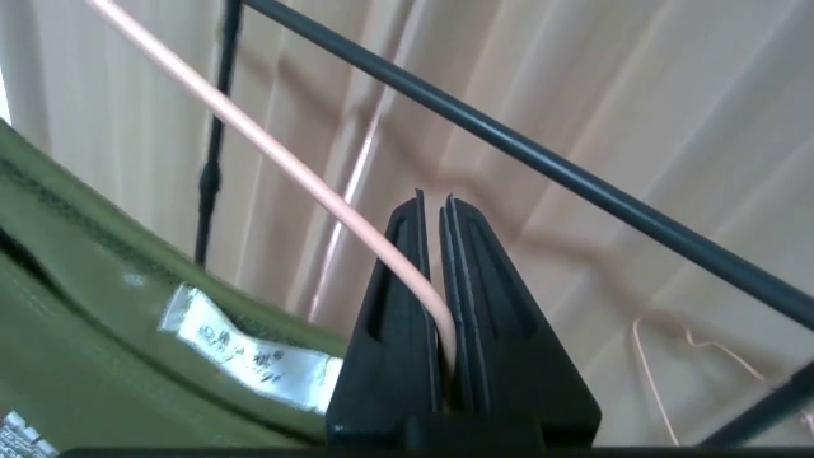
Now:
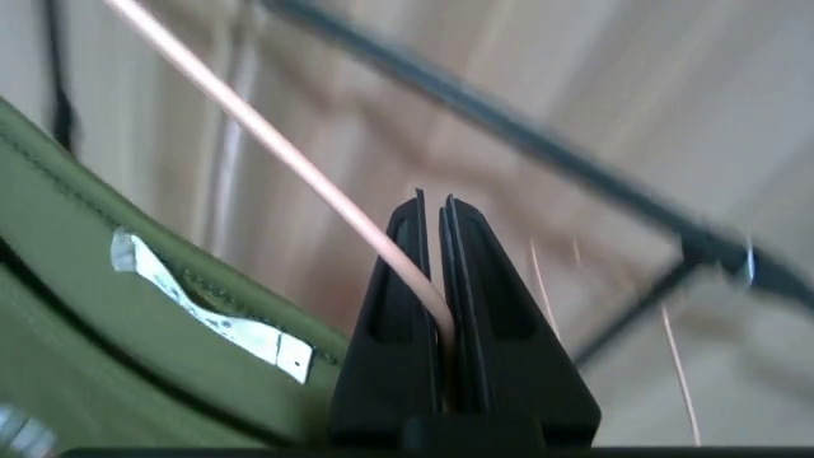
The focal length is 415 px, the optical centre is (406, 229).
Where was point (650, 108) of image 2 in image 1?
[768, 195]
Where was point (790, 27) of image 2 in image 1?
out of view
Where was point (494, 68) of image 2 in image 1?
[600, 153]
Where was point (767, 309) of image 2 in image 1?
out of view
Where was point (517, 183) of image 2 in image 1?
[619, 262]
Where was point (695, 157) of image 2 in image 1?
out of view
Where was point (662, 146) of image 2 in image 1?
[782, 233]
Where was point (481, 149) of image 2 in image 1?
[583, 227]
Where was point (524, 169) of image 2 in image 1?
[627, 249]
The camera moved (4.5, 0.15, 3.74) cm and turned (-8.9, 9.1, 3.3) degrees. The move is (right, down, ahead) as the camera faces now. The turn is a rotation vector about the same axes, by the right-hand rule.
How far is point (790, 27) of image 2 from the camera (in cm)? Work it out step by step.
In image 1: out of view, so can't triangulate
Depth by eye ≈ 35.0 cm
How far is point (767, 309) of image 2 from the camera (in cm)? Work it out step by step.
In image 1: out of view, so can't triangulate
Depth by eye ≈ 52.7 cm
